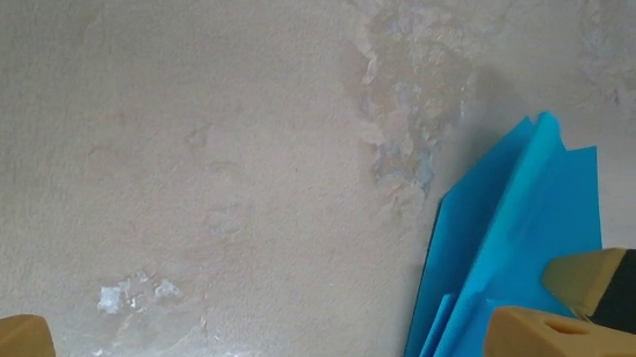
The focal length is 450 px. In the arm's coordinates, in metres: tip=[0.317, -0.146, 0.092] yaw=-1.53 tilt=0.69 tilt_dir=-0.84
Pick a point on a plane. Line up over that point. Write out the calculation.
Plane: pixel (508, 261)
Going straight down, the gripper lands at: (147, 256)
Gap right in the image ≈ 0.194 m
Gap up in the image ≈ -0.023 m
Image right, in the arm's axes = (cos(yaw), sin(yaw)) = (cos(-1.53), sin(-1.53)) = (0.041, -0.999)
Image up, in the arm's axes = (-sin(yaw), cos(yaw)) = (0.999, 0.041)
Move = gap right × image right + gap up × image up = 0.194 × (0.041, -0.999) + (-0.023) × (0.999, 0.041) = (-0.015, -0.195) m
New position = tip + move = (0.317, -0.146) + (-0.015, -0.195) = (0.302, -0.341) m
Length of the move = √((-0.015)² + (-0.195)²) = 0.196 m
Already lined up (within 0.02 m)? 0.196 ≥ 0.02, so no
